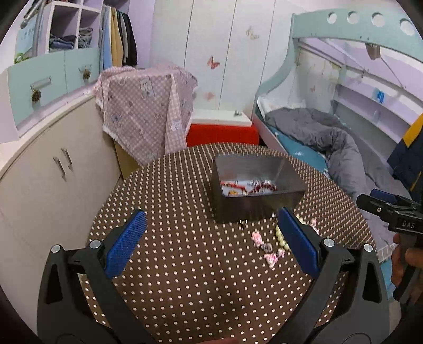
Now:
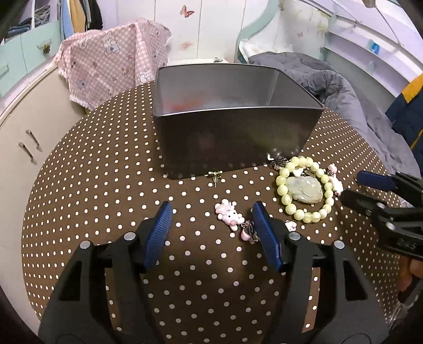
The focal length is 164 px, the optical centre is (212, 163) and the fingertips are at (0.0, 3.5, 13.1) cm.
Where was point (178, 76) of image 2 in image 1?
[226, 161]
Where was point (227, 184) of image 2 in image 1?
[249, 228]
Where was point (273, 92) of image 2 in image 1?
[279, 173]
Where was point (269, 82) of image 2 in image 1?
[278, 167]
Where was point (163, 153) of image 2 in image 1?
[215, 208]
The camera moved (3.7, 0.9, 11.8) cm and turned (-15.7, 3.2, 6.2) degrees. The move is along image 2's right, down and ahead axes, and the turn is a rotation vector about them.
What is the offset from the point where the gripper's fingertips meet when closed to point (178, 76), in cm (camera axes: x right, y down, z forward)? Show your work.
Match in image 1: (226, 161)
Lens distortion: too large to triangulate
Estimated depth ~ 15.3 cm
Right of the camera ~ -3.6 cm
Down from the camera ~ -9.3 cm
Offset = (right, down, depth) - fingertips = (-3.6, -9.3, 15.3) - (0.0, 3.5, 13.1) = (-3.6, -12.8, 2.2) cm
Would closing now pinch that exact spot? no
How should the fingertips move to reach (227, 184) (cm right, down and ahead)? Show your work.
Match in image 1: (249, 228)
Lens distortion: too large to triangulate
Estimated depth ~ 14.1 cm
Right of the camera = (x - centre x) * depth / focal length = (227 - 212) * 14.1 / 164 = 1.3 cm
Down from the camera = (y - centre y) * depth / focal length = (184 - 163) * 14.1 / 164 = 1.8 cm
Offset = (right, down, depth) - fingertips = (1.3, 1.8, 14.1) - (0.0, 3.5, 13.1) = (1.3, -1.7, 1.0) cm
Would closing now pinch that exact spot? maybe
